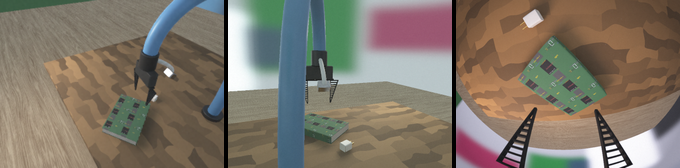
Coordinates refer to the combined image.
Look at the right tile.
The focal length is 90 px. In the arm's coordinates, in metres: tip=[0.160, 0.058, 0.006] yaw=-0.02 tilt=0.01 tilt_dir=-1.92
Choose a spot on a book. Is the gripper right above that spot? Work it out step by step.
Book: at (561, 78)
Where the gripper would land: (566, 74)
Error right in the picture ≈ -0.013 m
Error up in the picture ≈ -0.012 m
Picture right, in the arm's axes = (cos(yaw), sin(yaw)) = (cos(-0.02), sin(-0.02)) = (1.000, -0.020)
Picture up, in the arm's axes = (-sin(yaw), cos(yaw)) = (0.020, 1.000)
Move = error right × picture right + error up × picture up = -0.013 × (1.000, -0.020) + (-0.012) × (0.020, 1.000) = (-0.013, -0.012) m
New position = tip + move = (0.160, 0.058) + (-0.013, -0.012) = (0.147, 0.046) m
Length of the move = √((-0.013)² + (-0.012)²) = 0.018 m
Lined up (within 0.02 m)? 0.018 < 0.02, so yes
